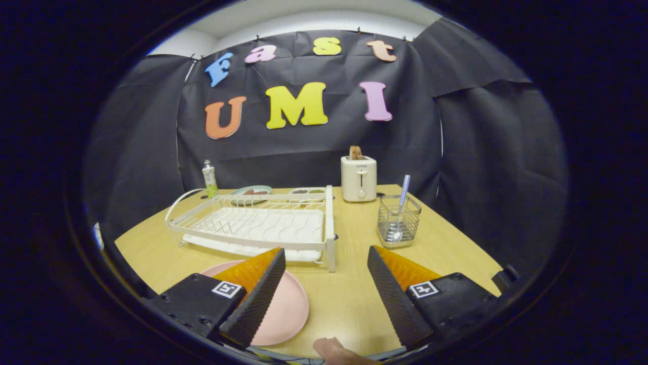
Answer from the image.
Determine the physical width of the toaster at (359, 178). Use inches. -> Around 5.1 in
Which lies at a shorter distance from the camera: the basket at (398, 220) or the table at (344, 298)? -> The table
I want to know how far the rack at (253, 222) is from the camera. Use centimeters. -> Around 44.0 cm
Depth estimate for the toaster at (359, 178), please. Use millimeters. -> Around 581 mm
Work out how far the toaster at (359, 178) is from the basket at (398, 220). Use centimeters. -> Around 27.4 cm
